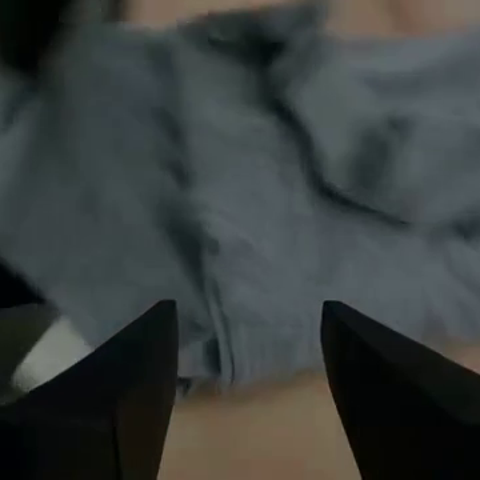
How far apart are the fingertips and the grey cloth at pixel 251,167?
0.145 m.
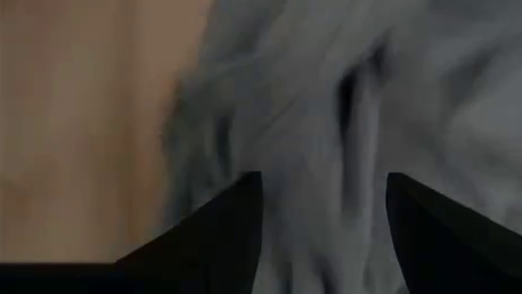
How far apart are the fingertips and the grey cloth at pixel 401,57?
0.080 m.
